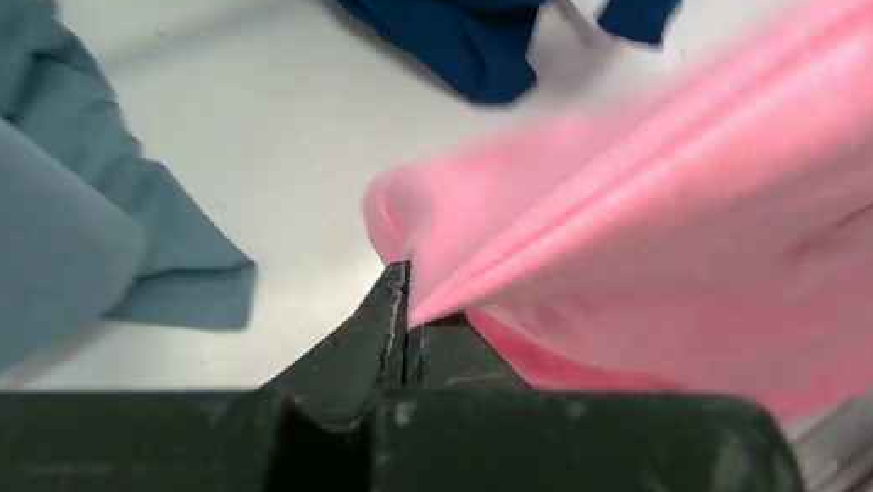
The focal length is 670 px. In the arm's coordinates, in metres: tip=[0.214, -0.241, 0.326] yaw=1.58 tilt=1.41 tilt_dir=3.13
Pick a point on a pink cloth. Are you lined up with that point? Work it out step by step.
Pink cloth: at (772, 233)
Where the gripper would land if lowered vertically: (386, 479)
Error right in the image ≈ 0.069 m
Error up in the image ≈ 0.002 m
Image right, in the arm's axes = (cos(yaw), sin(yaw)) = (cos(1.58), sin(1.58)) = (-0.009, 1.000)
Image up, in the arm's axes = (-sin(yaw), cos(yaw)) = (-1.000, -0.009)
Move = error right × image right + error up × image up = 0.069 × (-0.009, 1.000) + 0.002 × (-1.000, -0.009) = (-0.003, 0.069) m
New position = tip + move = (0.214, -0.241) + (-0.003, 0.069) = (0.211, -0.172) m
Length of the move = √((-0.003)² + 0.069²) = 0.069 m
Lined up (within 0.02 m)? 0.069 ≥ 0.02, so no
